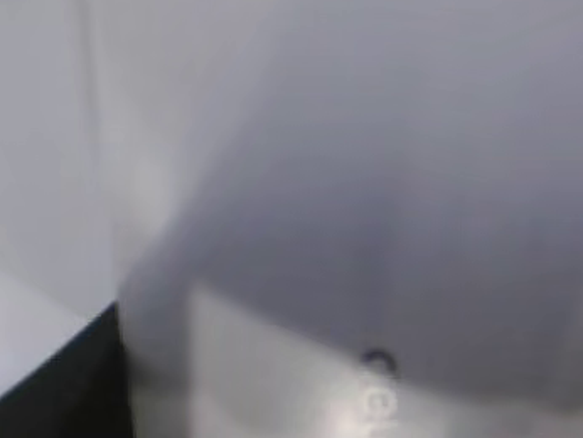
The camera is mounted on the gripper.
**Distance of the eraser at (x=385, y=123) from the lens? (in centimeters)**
9.1 centimeters, roughly.

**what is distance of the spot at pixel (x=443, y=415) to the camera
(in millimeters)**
Depth: 101 millimeters.

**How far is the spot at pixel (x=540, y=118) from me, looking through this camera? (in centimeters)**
I'd estimate 8.9 centimeters.

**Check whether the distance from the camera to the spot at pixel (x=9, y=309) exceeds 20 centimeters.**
No

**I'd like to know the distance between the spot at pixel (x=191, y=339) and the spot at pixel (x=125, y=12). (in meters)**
Best guess: 0.039 meters.

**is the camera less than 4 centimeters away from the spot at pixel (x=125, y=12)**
No

